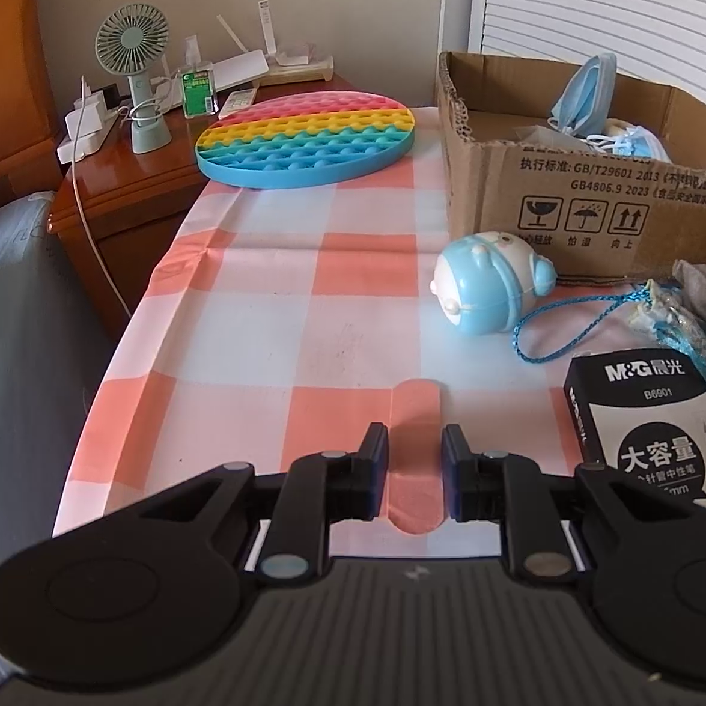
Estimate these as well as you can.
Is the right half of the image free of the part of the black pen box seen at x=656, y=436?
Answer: No
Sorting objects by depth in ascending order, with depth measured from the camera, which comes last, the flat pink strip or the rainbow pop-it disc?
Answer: The rainbow pop-it disc
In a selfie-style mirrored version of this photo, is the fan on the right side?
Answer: Yes
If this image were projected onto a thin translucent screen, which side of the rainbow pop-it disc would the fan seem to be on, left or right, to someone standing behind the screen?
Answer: Right
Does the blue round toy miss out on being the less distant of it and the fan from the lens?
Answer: No
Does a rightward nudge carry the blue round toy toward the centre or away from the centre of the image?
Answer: Away from the centre
